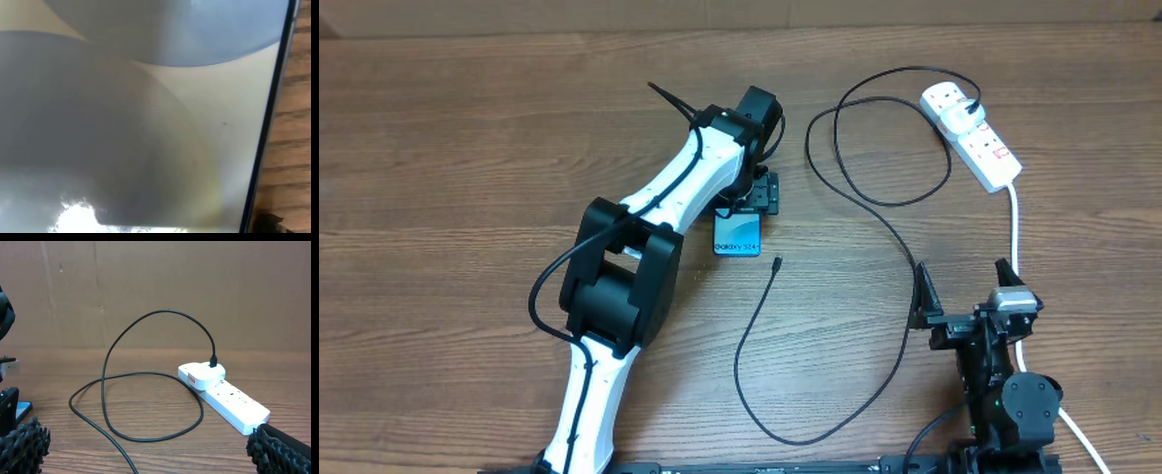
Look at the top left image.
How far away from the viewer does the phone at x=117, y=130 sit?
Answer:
74 mm
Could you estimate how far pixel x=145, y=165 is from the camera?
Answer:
79 mm
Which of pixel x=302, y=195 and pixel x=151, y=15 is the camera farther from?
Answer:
pixel x=302, y=195
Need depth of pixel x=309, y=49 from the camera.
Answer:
84 mm
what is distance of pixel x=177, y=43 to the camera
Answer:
69 mm
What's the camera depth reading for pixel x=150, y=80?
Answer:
72 mm
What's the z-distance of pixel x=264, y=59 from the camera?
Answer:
74 mm
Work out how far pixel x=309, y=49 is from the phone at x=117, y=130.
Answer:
51 mm
